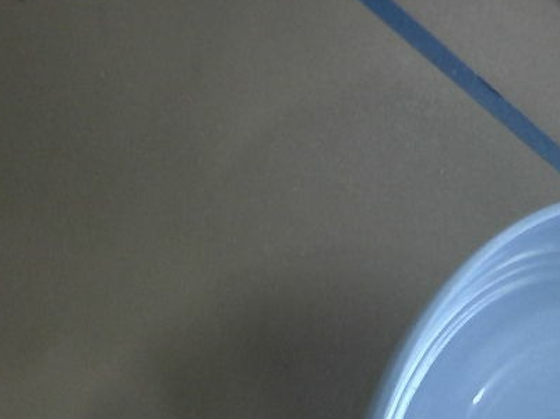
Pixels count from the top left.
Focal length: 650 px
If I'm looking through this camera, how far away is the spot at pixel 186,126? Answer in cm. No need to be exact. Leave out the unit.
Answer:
22
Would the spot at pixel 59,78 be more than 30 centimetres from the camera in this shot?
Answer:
no
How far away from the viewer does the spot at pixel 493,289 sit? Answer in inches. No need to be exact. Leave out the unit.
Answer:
8
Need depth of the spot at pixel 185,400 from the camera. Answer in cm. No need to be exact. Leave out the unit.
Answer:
21
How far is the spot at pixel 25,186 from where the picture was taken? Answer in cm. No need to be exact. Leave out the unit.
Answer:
20
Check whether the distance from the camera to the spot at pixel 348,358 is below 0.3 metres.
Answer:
yes
